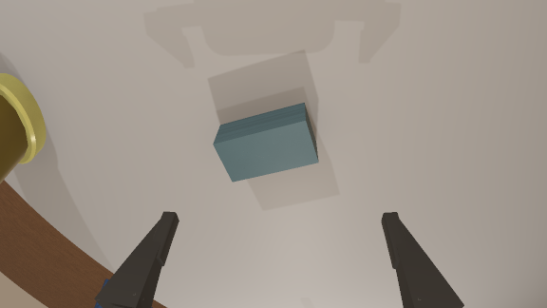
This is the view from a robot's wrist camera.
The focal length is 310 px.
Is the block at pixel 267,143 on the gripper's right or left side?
left

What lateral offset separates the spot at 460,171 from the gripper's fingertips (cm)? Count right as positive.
16

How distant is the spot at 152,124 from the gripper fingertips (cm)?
14

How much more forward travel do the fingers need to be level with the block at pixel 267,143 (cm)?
7

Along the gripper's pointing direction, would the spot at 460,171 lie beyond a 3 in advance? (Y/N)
Y

